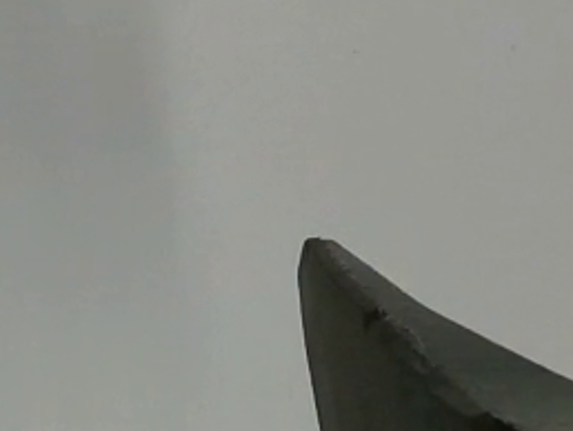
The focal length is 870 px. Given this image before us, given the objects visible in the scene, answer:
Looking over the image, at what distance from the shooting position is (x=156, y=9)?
0.27m

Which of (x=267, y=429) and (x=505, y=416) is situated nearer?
(x=505, y=416)

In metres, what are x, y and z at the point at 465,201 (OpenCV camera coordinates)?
(0.061, -0.006, 0.319)

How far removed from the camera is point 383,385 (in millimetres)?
107

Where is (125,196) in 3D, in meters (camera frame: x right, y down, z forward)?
(-0.052, -0.006, 0.276)

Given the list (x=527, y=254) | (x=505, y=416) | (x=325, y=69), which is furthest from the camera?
(x=527, y=254)

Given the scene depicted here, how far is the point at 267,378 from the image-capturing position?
30.0 cm

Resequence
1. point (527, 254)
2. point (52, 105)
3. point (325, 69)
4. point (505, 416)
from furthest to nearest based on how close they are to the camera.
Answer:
point (527, 254) → point (325, 69) → point (52, 105) → point (505, 416)

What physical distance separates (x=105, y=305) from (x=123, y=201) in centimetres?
3.4

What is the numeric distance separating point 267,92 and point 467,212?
0.278 ft

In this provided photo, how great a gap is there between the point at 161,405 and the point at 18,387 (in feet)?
0.15

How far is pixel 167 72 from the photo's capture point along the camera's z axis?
27.7cm

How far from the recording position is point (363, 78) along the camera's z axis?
0.987 ft

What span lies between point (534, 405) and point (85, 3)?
0.22 metres

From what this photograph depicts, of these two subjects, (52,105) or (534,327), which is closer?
(52,105)

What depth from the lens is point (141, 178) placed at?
0.28 meters

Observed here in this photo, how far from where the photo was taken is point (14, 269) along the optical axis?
0.27 metres

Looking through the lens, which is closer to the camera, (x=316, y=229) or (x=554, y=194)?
(x=316, y=229)

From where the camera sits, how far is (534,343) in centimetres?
33.4

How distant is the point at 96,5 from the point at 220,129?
0.06 m

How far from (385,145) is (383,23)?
4.2cm

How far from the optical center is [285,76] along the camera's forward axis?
29.1 cm

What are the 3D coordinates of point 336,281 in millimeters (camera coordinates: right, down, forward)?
(7, 9, 129)
